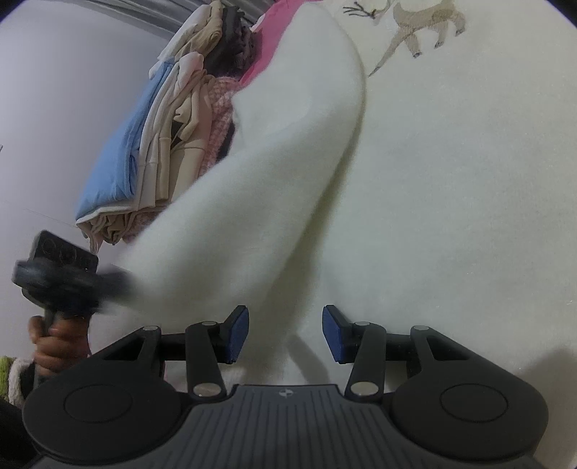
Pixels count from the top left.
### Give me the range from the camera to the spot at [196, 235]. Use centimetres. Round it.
Approximately 16 cm.

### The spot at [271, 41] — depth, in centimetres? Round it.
Approximately 46 cm.

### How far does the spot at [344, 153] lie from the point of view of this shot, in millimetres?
Approximately 182 mm.

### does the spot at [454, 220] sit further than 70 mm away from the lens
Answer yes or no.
Yes.

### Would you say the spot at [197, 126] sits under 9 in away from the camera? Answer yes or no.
No.

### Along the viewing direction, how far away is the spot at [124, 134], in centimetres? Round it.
Approximately 30 cm.

